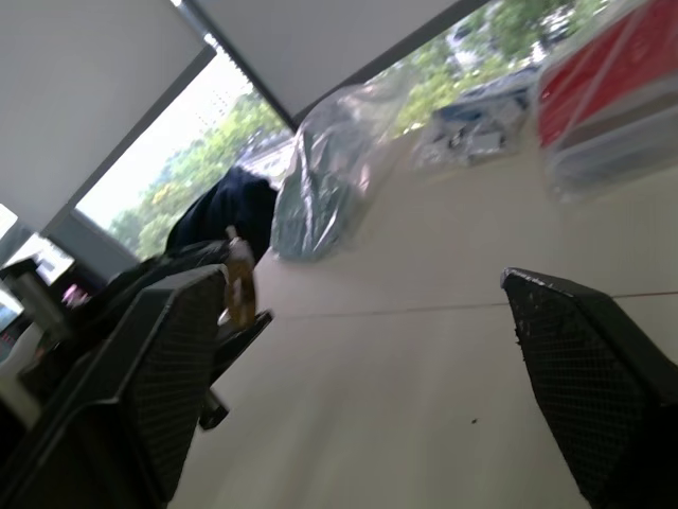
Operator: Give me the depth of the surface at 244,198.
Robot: 96.7 cm from the camera.
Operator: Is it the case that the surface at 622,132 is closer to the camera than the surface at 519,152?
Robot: Yes.
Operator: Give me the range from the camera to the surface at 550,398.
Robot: I'd say 8.0 cm.
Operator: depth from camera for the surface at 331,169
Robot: That's 57.2 cm.
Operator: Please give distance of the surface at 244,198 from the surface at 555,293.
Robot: It's about 93.2 cm.
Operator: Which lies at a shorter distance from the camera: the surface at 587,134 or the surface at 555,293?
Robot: The surface at 555,293.
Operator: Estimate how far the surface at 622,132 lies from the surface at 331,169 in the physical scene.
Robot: About 36.2 cm.
